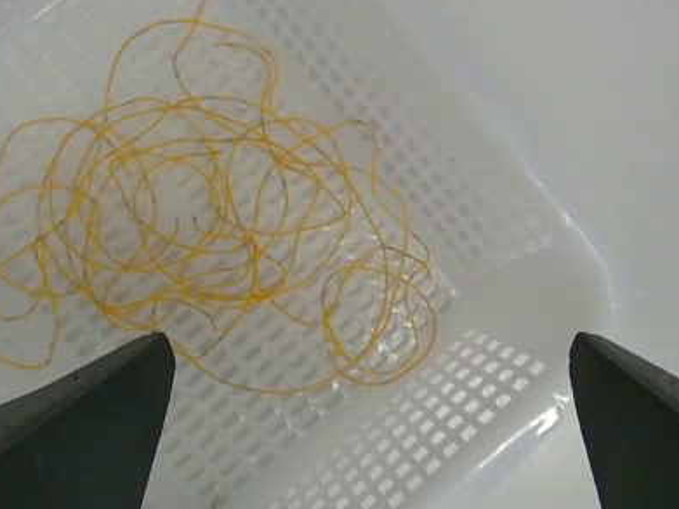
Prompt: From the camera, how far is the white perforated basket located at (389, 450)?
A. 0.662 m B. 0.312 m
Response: B. 0.312 m

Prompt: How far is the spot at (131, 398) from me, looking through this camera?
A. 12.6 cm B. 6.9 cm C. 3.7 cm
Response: A. 12.6 cm

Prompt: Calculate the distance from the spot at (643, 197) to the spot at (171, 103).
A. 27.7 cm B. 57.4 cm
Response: A. 27.7 cm

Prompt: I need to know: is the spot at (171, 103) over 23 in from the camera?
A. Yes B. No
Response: B. No

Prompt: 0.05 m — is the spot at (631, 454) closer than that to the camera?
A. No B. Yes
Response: A. No

